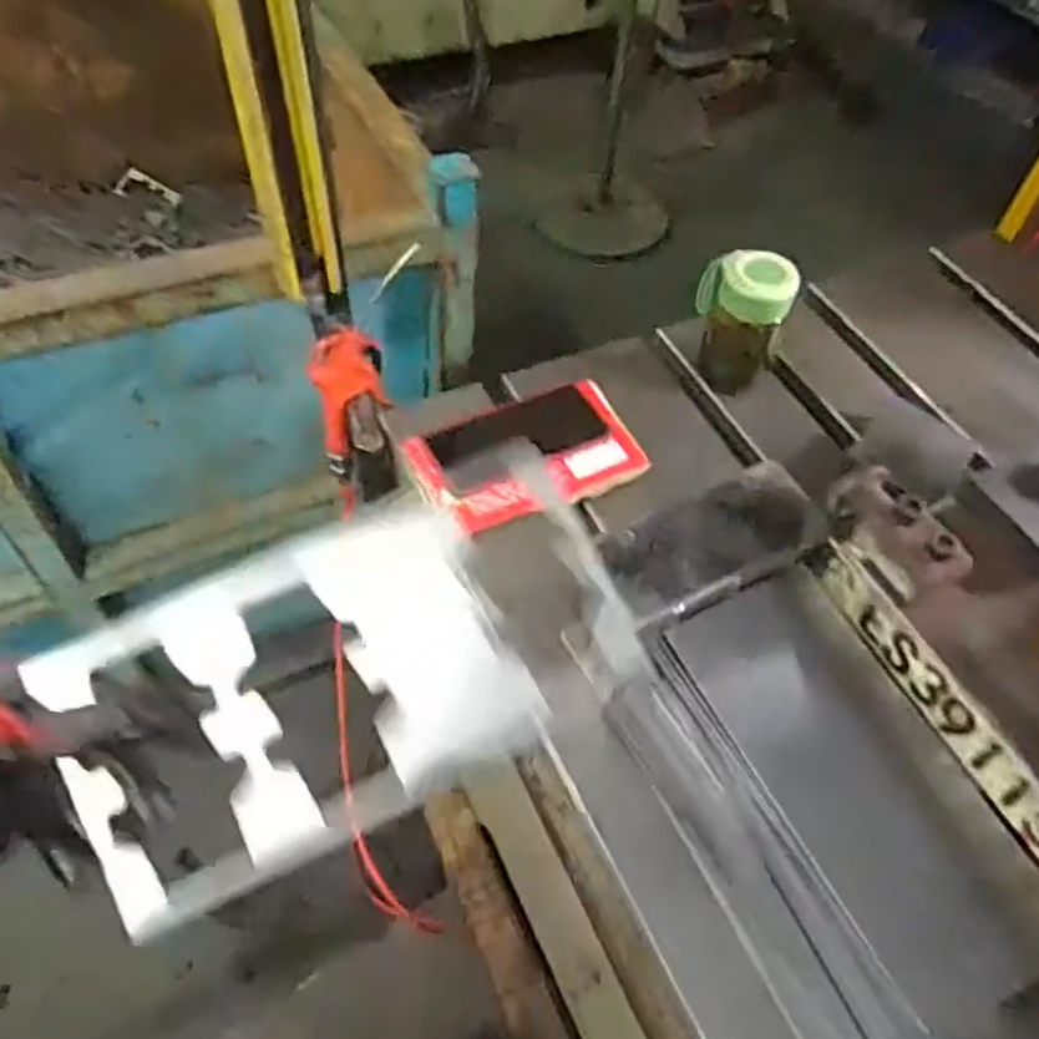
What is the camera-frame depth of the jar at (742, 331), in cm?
81.3
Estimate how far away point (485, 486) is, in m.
0.753
